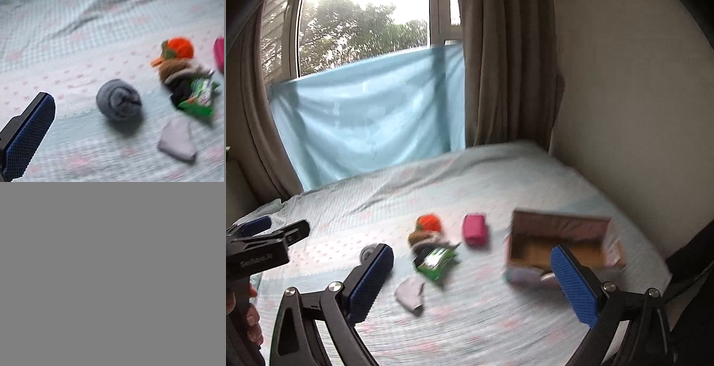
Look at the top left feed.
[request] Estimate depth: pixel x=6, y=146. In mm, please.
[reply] The depth is 79 mm.
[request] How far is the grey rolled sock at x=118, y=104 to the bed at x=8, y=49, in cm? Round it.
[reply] They're about 41 cm apart.
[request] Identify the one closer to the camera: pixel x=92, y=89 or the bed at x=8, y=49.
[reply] That's pixel x=92, y=89.
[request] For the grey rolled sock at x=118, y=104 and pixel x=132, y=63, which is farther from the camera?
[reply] Pixel x=132, y=63 is further.
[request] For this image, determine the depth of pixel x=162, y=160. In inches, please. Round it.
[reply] The camera is 16 in from pixel x=162, y=160.
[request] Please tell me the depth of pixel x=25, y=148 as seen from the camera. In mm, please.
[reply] Somewhere near 91 mm.
